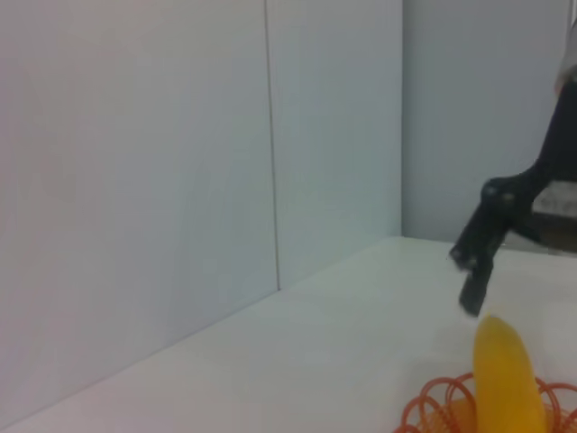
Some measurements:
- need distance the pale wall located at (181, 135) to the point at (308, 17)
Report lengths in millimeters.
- Roughly 254 mm
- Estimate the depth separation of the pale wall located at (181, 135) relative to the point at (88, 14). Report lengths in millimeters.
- Roughly 96 mm
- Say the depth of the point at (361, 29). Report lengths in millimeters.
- Roughly 785 mm
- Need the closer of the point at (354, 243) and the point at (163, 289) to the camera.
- The point at (163, 289)
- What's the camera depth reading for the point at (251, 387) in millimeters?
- Roughly 474 mm
